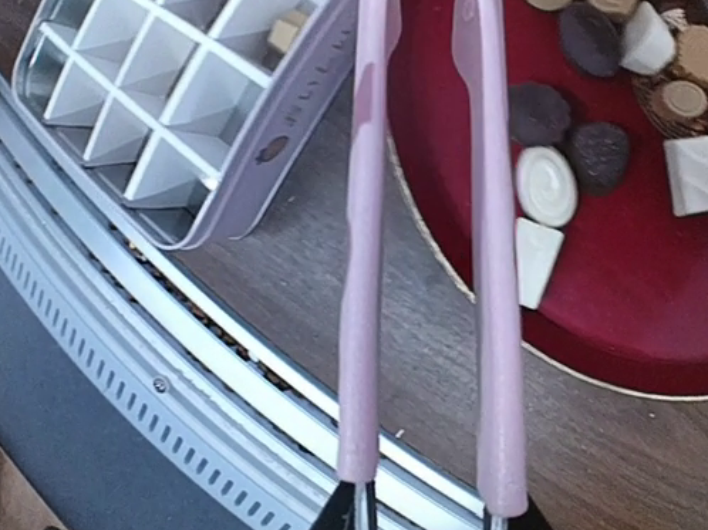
Gripper needs clearance from the white compartment tray at (175,53). Right or left?
right
fingertips short of the white compartment tray at (175,53) after moving the gripper 41 cm forward? (yes/no)
no
